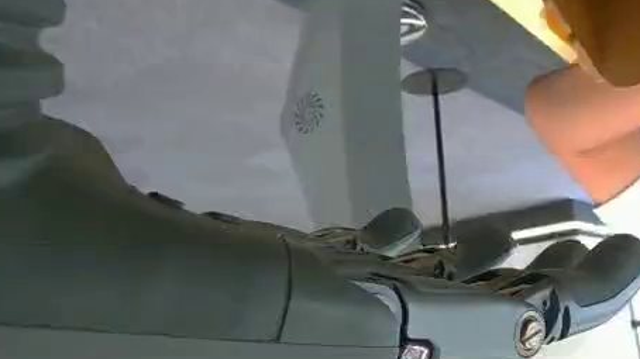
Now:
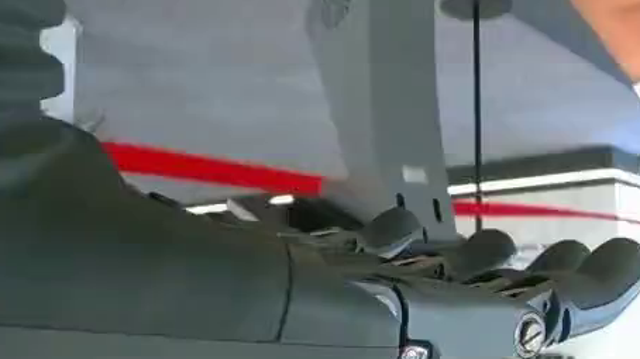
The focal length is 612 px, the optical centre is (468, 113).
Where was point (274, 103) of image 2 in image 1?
[236, 182]
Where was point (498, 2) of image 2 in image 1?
[455, 78]
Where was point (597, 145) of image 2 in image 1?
[557, 199]
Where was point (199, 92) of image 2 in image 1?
[160, 176]
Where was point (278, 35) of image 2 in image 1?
[242, 120]
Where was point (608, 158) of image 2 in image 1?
[569, 211]
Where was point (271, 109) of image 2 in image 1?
[233, 187]
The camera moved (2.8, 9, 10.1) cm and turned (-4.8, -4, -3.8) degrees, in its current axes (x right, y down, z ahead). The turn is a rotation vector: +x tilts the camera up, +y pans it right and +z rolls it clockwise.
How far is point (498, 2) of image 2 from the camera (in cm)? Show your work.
Same point in image 1: (455, 78)
Lens distortion: small
Corrected for the turn = (455, 78) rotated by (4.8, 4, 3.8) degrees = (502, 27)
Shift in y = 27 − 2 = 25 px
Pixels from centre = 27 − 113 = -86 px
Depth = (focal length × move down − pixels from centre × move ahead) / shift = (612 × 9 − (-86) × 10.1) / 25 = (5508 − (-868.6)) / 25 = 6376.6 / 25 = 255.1 cm
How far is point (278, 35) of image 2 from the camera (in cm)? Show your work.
Same point in image 1: (242, 120)
Lens distortion: small
Corrected for the turn = (242, 120) rotated by (4.8, 4, 3.8) degrees = (290, 56)
Shift in y = 56 − 35 = 21 px
Pixels from centre = 56 − 113 = -57 px
Depth = (focal length × move down − pixels from centre × move ahead) / shift = (612 × 9 − (-57) × 10.1) / 21 = (5508 − (-575.7)) / 21 = 6083.7 / 21 = 289.7 cm
